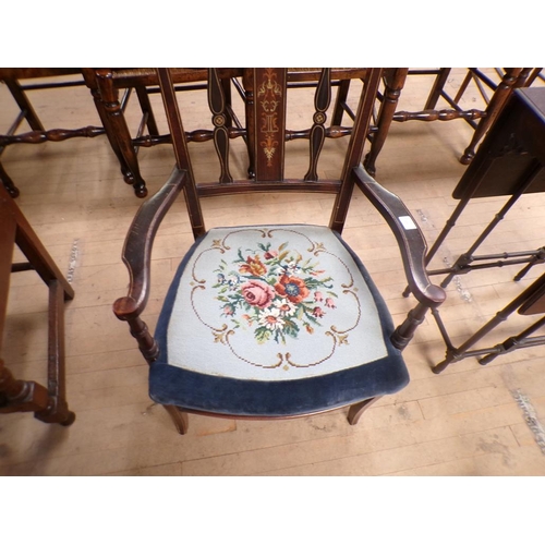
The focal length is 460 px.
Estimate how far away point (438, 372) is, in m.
1.329
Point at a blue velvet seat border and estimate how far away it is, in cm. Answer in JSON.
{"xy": [274, 389], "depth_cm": 88.3}
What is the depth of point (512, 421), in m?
1.258
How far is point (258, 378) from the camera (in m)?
0.896
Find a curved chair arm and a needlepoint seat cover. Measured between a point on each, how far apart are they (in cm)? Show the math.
Curved chair arm: at (144, 245), depth ≈ 84.9 cm
Needlepoint seat cover: at (274, 325), depth ≈ 95.9 cm
Difference in the image plane ≈ 28.5 cm
Depth difference = 95.9 − 84.9 = 11.0 cm
Straight-line distance = √(difference in the image plane² + depth difference²) = √(28.5² + 11.0²) = 30.5 cm
